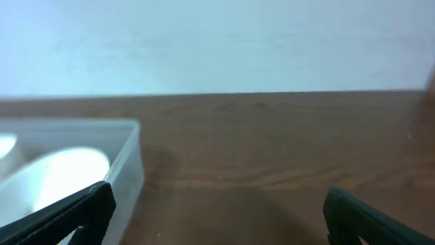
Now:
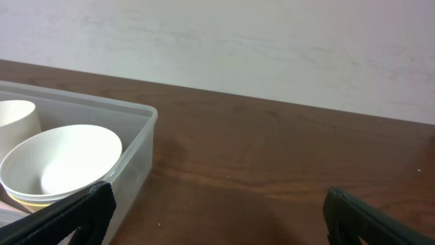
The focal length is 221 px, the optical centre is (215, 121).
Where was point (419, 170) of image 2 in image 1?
[409, 137]
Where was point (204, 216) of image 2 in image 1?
[203, 219]
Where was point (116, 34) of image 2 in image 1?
[91, 55]
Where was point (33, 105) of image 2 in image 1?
[15, 139]
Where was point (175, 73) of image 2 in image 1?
[157, 83]
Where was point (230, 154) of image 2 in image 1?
[222, 153]
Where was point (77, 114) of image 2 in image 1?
[62, 141]
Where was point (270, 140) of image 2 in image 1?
[260, 132]
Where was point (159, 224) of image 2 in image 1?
[159, 235]
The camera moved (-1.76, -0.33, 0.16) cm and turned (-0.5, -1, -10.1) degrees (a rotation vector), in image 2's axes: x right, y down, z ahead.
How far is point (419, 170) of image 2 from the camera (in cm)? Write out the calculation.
Same point in image 1: (409, 137)
Lens distortion: small
Without the rotation = (409, 137) rotated by (0.5, 1, 10.1) degrees = (410, 170)
Disparity in x = 410 - 419 = -9 px, too small to triangulate
Estimated depth: about 40.3 cm
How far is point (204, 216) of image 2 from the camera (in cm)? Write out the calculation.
Same point in image 1: (203, 219)
Lens distortion: small
Without the rotation = (203, 219) rotated by (0.5, 1, 10.1) degrees = (190, 213)
Disparity in x = 190 - 204 = -14 px
Pixels from centre = 190 - 215 = -25 px
Depth = (focal length * move right - pixels from centre * move ahead) / disparity = (221 * (-1.76) - (-25) * 0.16) / (-14) = (-388.96 - (-4)) / (-14) = -384.96 / (-14) = 27.5 cm
